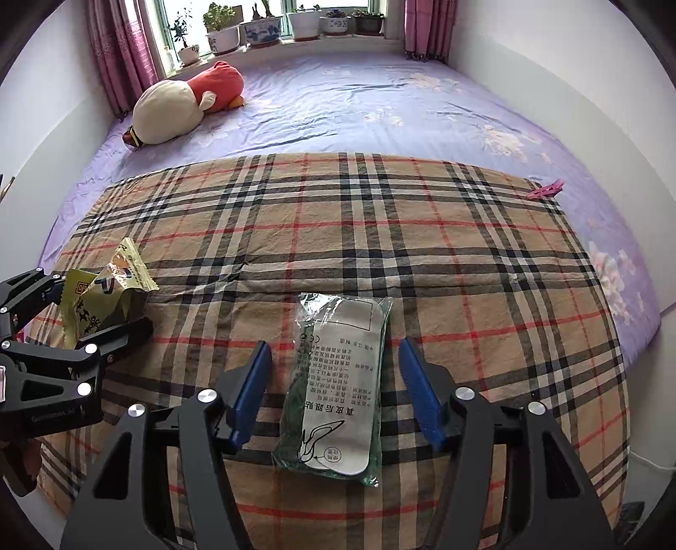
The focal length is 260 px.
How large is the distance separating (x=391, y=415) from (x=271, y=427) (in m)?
0.056

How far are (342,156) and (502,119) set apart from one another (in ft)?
3.511

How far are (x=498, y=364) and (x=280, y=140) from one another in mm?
763

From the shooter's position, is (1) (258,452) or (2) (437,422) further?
(1) (258,452)

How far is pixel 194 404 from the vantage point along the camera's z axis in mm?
66

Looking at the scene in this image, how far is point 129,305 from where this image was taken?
118 mm

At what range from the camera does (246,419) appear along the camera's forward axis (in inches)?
2.92

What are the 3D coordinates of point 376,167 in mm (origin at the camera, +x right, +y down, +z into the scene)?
(34, -98, 216)

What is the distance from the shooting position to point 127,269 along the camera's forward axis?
0.415 feet

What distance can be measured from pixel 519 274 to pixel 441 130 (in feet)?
2.565

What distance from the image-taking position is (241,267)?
15.6 cm

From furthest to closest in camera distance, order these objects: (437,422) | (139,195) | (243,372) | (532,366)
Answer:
(139,195) > (532,366) > (243,372) > (437,422)

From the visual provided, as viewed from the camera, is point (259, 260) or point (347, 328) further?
point (259, 260)

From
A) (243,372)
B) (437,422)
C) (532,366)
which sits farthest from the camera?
(532,366)

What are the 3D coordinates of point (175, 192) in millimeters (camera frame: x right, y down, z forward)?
(-161, -85, 212)

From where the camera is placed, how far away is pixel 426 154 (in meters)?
0.626

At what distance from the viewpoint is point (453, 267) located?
0.497 feet

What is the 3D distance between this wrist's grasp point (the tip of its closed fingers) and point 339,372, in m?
0.020

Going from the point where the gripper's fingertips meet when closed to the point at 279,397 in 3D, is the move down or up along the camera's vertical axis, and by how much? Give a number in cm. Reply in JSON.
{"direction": "down", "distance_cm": 2.0}

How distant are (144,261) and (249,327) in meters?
0.115

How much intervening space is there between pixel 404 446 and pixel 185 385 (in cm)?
11.5

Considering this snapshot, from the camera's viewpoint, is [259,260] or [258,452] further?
[259,260]

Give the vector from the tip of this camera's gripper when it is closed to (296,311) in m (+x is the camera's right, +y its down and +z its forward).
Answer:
(-0.023, -0.019, 0.009)

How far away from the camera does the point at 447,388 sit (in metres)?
0.077

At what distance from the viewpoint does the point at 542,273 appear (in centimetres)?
14.7

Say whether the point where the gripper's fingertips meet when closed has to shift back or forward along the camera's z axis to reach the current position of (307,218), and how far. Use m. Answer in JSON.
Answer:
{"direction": "forward", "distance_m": 0.050}

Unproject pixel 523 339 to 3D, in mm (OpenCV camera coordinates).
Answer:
(110, 36, 122)
